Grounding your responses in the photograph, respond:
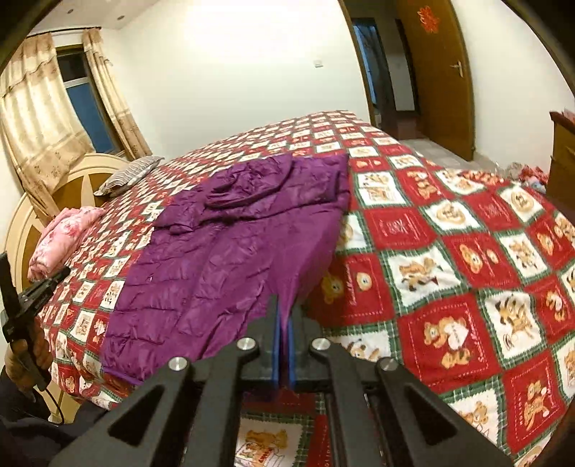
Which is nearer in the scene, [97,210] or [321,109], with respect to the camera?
[97,210]

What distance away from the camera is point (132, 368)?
211 mm

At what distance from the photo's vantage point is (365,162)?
18.85 inches

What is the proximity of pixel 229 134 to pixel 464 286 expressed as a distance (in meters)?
2.49

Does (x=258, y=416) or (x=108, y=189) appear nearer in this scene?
(x=258, y=416)

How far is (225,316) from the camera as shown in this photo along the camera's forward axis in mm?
237

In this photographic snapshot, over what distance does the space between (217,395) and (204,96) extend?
258.2 cm

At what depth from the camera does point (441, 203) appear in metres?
0.28

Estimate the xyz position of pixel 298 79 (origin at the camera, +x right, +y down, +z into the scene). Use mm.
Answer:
(178, -1695, 1777)

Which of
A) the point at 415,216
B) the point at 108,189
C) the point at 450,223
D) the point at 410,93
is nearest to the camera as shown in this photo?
the point at 450,223

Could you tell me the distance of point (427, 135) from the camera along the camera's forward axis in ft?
6.84

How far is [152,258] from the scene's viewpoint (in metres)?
0.39

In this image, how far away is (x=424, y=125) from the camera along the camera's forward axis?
2.06 m

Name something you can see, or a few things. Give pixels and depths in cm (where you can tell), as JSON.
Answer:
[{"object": "wooden door", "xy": [442, 83]}, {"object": "headboard", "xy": [75, 179]}, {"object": "bed", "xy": [449, 230], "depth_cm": 23.0}, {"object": "purple jacket", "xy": [230, 244], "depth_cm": 32.4}, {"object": "striped pillow", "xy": [131, 174], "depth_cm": 133.8}, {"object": "folded pink blanket", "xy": [62, 236]}]

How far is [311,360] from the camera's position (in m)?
0.08

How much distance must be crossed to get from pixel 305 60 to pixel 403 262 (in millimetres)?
2356

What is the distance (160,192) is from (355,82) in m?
2.18

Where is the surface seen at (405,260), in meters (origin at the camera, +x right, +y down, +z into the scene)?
(0.152, 0.019, 0.238)
